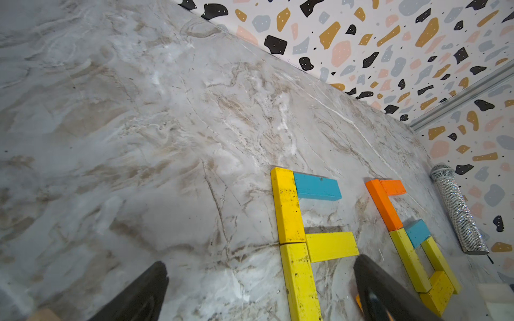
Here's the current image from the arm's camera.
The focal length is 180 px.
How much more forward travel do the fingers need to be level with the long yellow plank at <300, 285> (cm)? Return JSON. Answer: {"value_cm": 5}
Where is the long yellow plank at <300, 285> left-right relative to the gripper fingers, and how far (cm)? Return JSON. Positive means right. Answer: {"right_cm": 5}
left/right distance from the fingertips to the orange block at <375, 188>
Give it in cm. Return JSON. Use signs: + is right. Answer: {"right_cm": 23}
